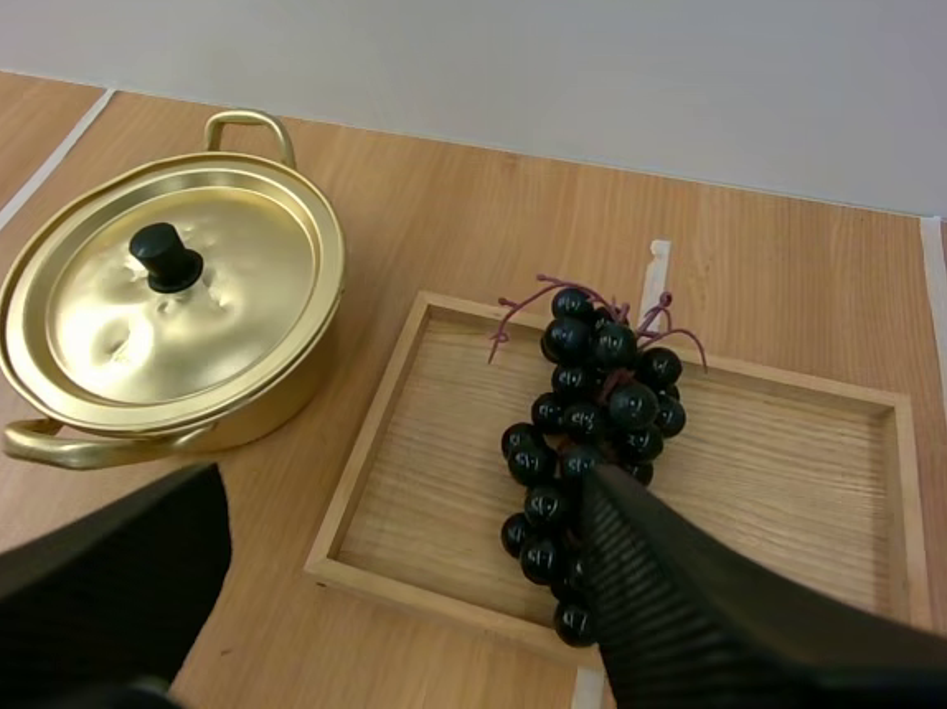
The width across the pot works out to 16.1 cm.
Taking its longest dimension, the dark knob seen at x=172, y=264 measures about 3.2 cm.
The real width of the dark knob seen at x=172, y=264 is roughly 2.1 cm.
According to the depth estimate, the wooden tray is 31.4 cm from the camera.
